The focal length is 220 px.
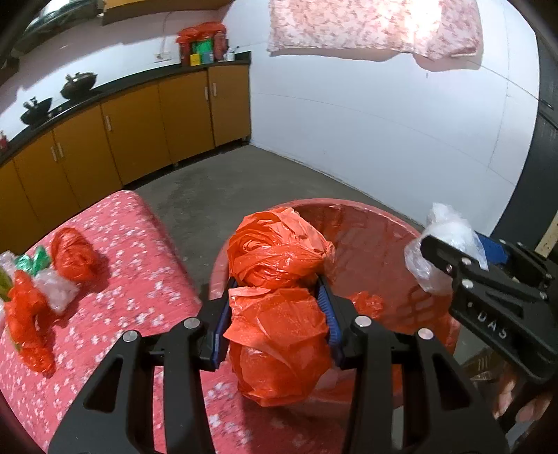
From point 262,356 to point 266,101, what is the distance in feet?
5.623

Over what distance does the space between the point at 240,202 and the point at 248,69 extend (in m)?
1.148

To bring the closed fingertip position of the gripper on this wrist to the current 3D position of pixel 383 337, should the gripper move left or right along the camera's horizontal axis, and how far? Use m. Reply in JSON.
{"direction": "right", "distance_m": 0.037}

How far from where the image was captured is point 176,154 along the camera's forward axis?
4.634 ft

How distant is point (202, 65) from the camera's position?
3.702ft

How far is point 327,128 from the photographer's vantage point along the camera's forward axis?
1201 mm

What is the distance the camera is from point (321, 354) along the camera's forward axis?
72 millimetres

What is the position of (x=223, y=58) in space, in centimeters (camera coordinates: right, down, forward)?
(-47.1, -142.9, 136.9)

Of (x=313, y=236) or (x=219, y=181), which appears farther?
(x=219, y=181)

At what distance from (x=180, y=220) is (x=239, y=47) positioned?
1.520 meters

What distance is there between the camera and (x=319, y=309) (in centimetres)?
8.4

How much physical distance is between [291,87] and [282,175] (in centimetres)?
62.5

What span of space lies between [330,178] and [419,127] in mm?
696

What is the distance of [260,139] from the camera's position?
5.658 feet

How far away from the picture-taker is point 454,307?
73mm

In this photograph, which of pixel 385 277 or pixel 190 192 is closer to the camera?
pixel 385 277

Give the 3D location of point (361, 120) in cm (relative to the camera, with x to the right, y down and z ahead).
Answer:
(44.9, -57.5, 100.4)

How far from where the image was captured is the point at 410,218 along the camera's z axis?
104.8cm

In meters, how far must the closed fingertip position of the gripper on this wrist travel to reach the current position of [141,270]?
0.170

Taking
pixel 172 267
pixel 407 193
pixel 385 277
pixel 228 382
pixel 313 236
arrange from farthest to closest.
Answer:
pixel 407 193, pixel 385 277, pixel 172 267, pixel 228 382, pixel 313 236

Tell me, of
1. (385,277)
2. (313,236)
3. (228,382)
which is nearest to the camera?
(313,236)

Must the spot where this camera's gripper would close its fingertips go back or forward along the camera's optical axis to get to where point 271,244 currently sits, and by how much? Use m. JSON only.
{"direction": "back", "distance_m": 0.029}

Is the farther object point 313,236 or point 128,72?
point 128,72

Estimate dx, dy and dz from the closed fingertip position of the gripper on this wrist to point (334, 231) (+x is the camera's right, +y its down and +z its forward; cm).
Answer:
(8.6, -2.8, 19.4)

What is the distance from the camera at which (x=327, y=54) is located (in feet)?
2.936

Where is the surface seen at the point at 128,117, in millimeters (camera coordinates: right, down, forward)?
(-976, -703, 1000)

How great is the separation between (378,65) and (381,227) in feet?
3.234
